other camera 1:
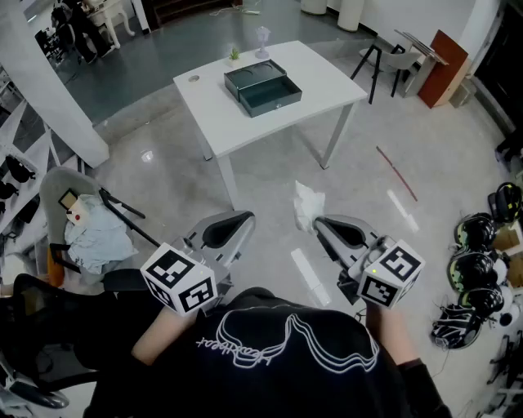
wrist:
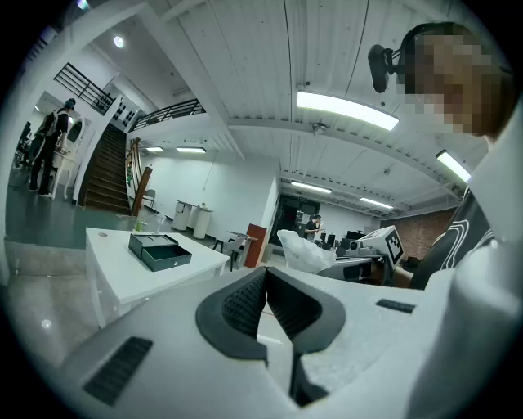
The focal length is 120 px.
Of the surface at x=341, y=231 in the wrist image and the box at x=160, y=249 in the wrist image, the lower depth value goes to the box at x=160, y=249 in the wrist image.
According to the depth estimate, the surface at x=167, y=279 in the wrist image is 0.38 m from the camera.
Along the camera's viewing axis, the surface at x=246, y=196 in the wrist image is 3.16 m out.
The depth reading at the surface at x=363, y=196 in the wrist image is 3.39 m.
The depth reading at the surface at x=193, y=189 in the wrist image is 3.35 m.
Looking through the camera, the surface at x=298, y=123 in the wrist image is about 1.83 m away.
